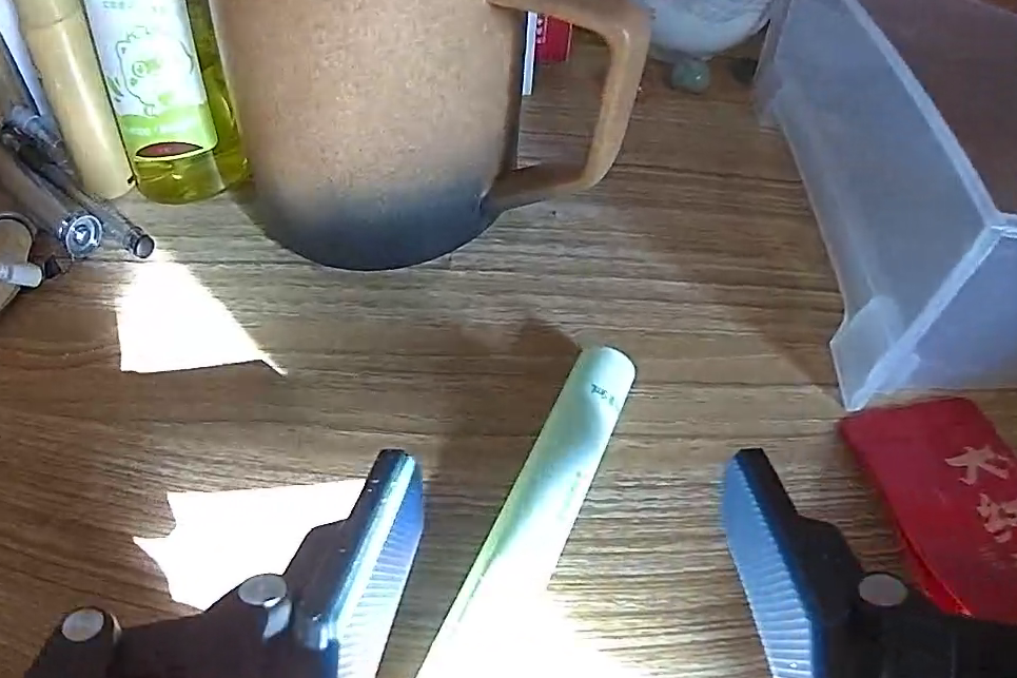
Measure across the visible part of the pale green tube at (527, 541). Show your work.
Actual span ≈ 1.6 cm
Edge pixels: (493, 524), (559, 558)
Span in the image = √((559 - 493)² + (558 - 524)²) = 74 px
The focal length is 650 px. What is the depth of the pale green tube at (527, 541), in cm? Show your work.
Distance = focal length × actual span / span in the image = 650 × 1.6 / 74 = 14.1 cm
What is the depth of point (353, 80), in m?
0.136
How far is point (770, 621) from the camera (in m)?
0.084
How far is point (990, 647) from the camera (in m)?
0.063
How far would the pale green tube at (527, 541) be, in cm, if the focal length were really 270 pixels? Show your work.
Distance = focal length × actual span / span in the image = 270 × 1.6 / 74 = 5.8 cm
